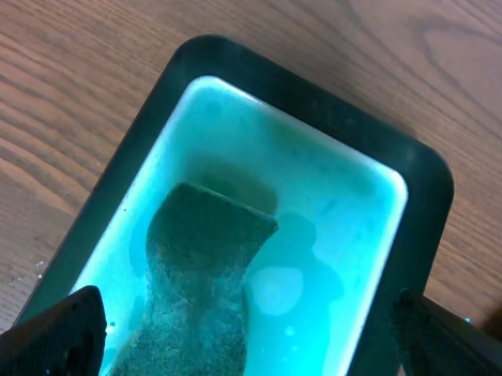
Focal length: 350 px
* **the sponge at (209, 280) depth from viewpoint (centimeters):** 18.3
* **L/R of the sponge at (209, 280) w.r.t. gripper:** left
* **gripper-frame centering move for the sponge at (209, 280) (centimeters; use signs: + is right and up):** (-2.0, -5.4)
